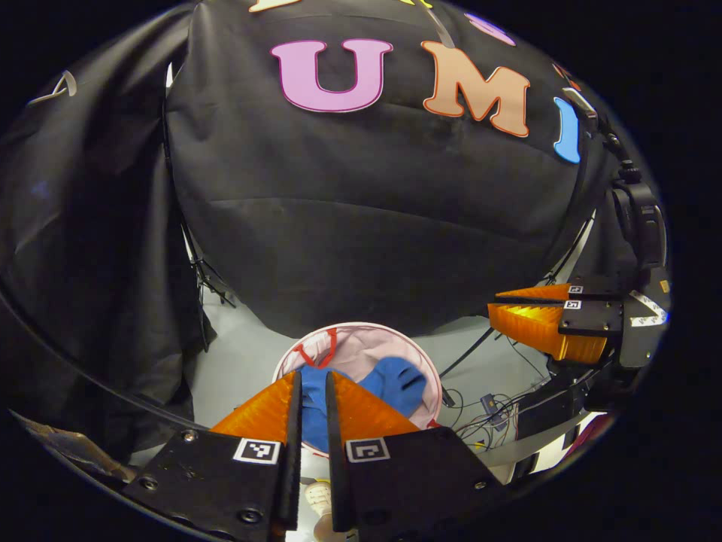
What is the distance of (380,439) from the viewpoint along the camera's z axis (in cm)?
5.5

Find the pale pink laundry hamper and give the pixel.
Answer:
[351, 348]

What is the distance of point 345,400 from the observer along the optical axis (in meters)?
0.092

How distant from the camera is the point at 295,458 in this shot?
5.0cm

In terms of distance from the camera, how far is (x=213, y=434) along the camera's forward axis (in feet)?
0.152

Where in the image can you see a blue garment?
[392, 380]

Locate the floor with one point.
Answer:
[238,361]

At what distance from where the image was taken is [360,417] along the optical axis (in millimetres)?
77

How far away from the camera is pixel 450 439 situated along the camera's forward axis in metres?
0.053

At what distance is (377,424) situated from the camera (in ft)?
0.235
